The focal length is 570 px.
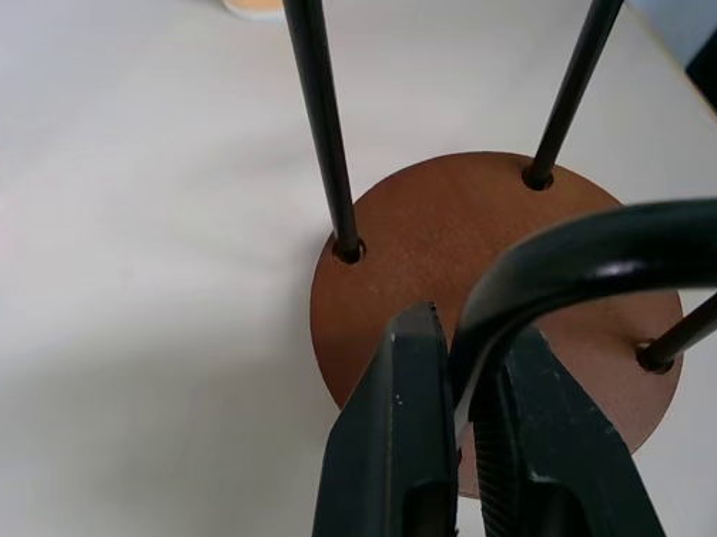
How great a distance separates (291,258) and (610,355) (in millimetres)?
115

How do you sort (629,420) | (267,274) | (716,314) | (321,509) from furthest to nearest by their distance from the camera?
(267,274)
(629,420)
(716,314)
(321,509)

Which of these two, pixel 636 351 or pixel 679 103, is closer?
pixel 636 351

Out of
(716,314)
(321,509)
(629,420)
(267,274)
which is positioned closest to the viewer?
(321,509)

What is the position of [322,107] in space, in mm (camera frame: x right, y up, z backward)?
(-6, 28, -98)

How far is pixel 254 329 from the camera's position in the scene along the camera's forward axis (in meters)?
0.191

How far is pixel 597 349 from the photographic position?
13.0cm

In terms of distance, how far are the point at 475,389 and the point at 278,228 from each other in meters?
0.152

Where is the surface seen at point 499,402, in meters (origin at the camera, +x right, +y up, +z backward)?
(0.017, -0.016, -0.068)

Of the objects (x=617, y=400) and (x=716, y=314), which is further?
(x=617, y=400)

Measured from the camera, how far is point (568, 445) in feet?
0.201

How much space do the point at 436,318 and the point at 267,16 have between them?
242mm

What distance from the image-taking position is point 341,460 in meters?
0.064

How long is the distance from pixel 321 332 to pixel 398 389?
0.261 feet

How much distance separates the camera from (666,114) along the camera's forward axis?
0.220 m

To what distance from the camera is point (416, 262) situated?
0.147m

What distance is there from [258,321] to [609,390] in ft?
0.371

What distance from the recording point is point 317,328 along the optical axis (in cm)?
14.7

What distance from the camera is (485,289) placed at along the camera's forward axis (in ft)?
0.200

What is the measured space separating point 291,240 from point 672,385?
0.133 meters

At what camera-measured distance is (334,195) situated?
0.396 feet

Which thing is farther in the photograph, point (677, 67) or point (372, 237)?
point (677, 67)

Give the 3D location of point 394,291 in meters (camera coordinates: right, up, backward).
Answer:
(0.009, -0.006, -0.144)
